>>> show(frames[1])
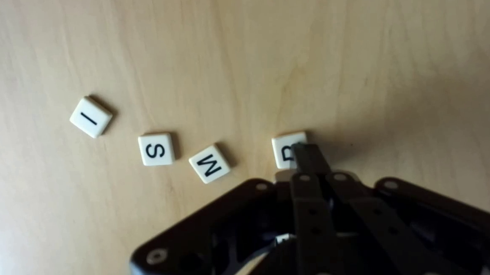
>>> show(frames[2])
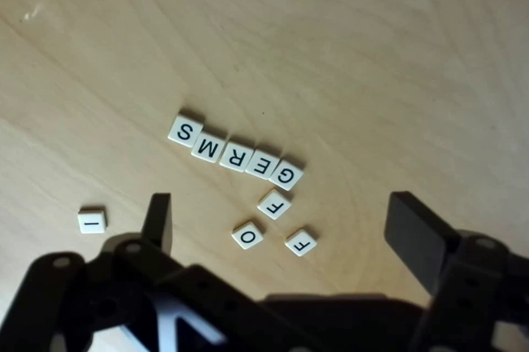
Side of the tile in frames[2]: left.
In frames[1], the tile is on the left.
